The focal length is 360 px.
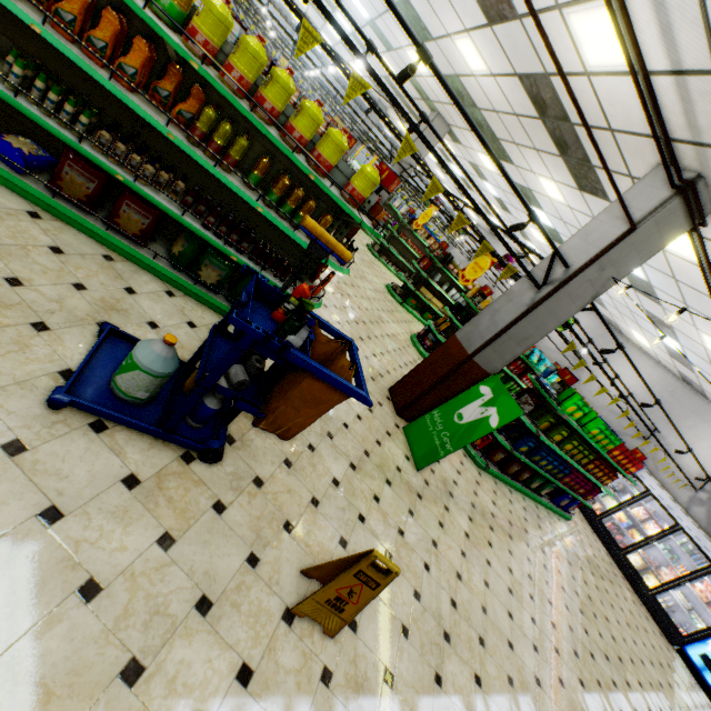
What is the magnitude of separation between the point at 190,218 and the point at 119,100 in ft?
3.90

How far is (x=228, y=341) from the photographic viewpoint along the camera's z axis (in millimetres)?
2912

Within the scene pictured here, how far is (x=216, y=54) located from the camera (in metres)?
3.04

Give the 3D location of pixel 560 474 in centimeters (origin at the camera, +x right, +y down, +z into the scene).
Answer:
(461, 268, 799)

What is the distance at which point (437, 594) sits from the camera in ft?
12.2

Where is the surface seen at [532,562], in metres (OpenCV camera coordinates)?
(3.00, 3.51, 6.03)

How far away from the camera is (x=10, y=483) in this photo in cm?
186

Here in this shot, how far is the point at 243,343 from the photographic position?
2.18 metres

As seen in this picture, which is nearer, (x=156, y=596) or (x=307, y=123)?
(x=156, y=596)

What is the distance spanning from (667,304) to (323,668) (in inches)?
386

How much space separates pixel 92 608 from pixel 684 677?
1201 centimetres

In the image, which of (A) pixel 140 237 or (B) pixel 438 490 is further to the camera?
(B) pixel 438 490

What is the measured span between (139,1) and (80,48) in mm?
618

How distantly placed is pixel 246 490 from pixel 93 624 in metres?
1.23

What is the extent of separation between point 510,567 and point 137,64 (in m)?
7.33

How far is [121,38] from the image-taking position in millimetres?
2934

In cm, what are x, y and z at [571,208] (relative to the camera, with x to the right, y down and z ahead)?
(510, -348, 840)

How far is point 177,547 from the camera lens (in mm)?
2236

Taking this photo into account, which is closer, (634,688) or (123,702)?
(123,702)

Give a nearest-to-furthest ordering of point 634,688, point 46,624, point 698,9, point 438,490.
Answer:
point 46,624
point 698,9
point 438,490
point 634,688

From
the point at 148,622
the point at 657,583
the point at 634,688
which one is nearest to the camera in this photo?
the point at 148,622

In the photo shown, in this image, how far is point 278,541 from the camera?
2781mm

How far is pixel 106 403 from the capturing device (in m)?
2.41
